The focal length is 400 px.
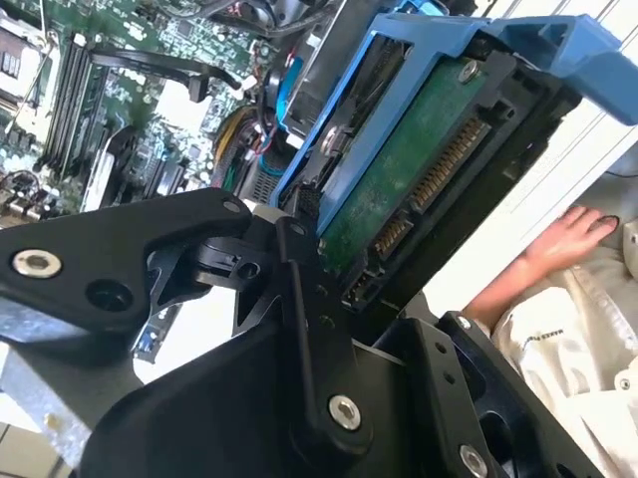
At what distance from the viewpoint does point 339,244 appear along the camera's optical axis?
0.406 ft

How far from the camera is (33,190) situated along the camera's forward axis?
429 mm

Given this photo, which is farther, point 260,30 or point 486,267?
point 486,267

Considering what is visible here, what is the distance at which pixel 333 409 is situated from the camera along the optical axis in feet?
0.206

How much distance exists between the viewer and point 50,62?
370 millimetres

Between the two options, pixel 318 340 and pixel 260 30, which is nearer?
pixel 318 340

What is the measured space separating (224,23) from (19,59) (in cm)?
19.9

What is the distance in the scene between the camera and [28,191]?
43.0cm

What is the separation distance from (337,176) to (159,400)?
100mm

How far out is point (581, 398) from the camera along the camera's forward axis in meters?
0.558

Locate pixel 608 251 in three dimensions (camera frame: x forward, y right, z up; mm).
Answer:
(703, 524, -24)

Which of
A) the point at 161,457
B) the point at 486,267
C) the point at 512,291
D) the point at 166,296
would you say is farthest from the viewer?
the point at 512,291

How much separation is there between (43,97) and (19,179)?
3.96 inches

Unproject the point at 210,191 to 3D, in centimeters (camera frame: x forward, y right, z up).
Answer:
(10.9, -2.9, 1.3)

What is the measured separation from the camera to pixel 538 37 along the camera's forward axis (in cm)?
8.6

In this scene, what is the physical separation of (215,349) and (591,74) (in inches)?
3.48

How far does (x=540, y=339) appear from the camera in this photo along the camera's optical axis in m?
0.614

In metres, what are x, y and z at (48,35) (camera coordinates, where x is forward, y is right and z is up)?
(0.357, -0.247, 0.186)

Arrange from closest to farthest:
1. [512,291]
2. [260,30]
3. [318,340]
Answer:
1. [318,340]
2. [260,30]
3. [512,291]

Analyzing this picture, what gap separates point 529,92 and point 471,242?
45.5 centimetres

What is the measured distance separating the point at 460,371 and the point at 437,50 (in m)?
0.085

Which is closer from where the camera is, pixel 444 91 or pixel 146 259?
pixel 146 259

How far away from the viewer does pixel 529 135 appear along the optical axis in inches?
3.33
